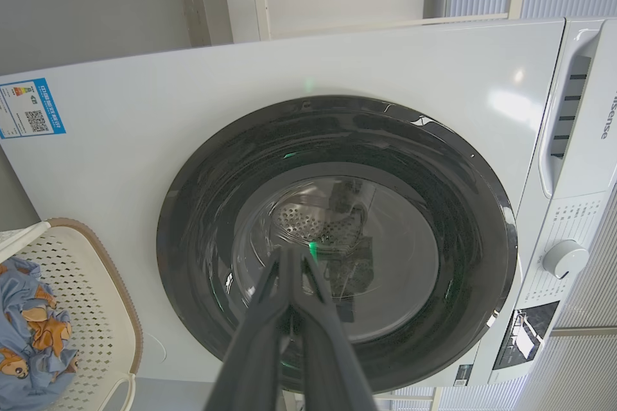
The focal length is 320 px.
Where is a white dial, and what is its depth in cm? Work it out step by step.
Pixel: (563, 259)
Opposite edges: (551, 273), (580, 244)
Size in the image = √((580 - 551)² + (273 - 244)²) = 41 px
Actual size ≈ 5.0 cm
Depth = focal length × actual size / size in the image = 320 × 5.0 / 41 = 39.0 cm
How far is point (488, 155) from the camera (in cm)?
34.1
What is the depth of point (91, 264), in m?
0.436
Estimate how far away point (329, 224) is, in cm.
46.4
